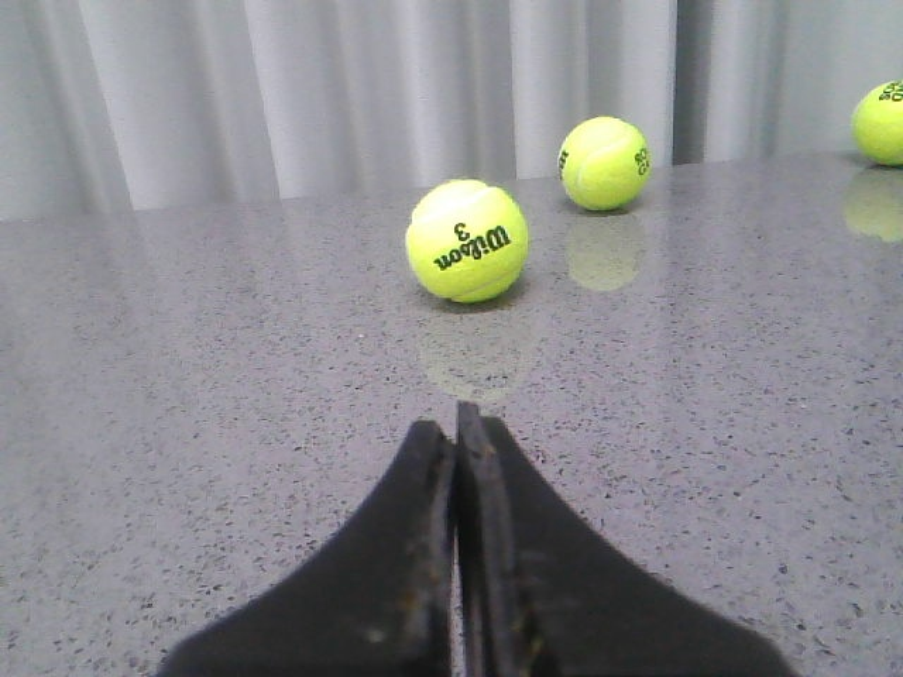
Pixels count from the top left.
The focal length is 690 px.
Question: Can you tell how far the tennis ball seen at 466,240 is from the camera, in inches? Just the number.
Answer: 14.2

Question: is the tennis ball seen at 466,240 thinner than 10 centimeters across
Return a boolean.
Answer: true

